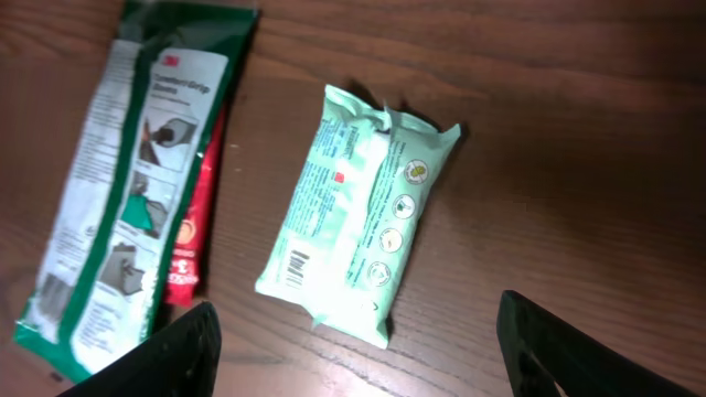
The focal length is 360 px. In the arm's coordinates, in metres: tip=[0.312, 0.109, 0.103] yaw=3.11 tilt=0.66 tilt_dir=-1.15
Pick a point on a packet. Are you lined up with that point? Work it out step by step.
Packet: at (84, 323)
Where the gripper would land if it went straight down: (416, 289)
Offset right in the image ≈ -0.237 m
Offset up in the image ≈ -0.032 m
Image right, in the arm's axes = (cos(yaw), sin(yaw)) = (cos(3.11), sin(3.11)) = (-1.000, 0.032)
Image up, in the arm's axes = (-sin(yaw), cos(yaw)) = (-0.032, -1.000)
Move = offset right × image right + offset up × image up = -0.237 × (-1.000, 0.032) + (-0.032) × (-0.032, -1.000) = (0.238, 0.024) m
Target = tip + move = (0.312, 0.109) + (0.238, 0.024) = (0.550, 0.133) m
Length of the move = √(0.238² + 0.024²) = 0.239 m
Lined up (within 0.02 m)? 0.239 ≥ 0.02, so no
